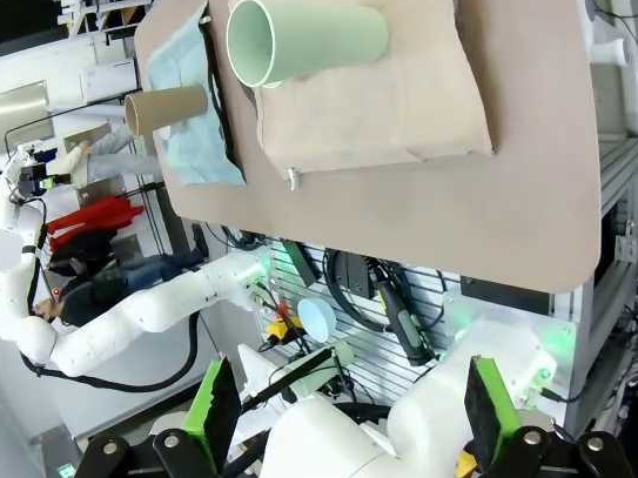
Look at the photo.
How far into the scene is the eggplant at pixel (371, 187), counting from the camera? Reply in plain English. This image doesn't seem to have an eggplant in it.
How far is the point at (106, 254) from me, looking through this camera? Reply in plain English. 4.0 metres from the camera.
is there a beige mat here yes
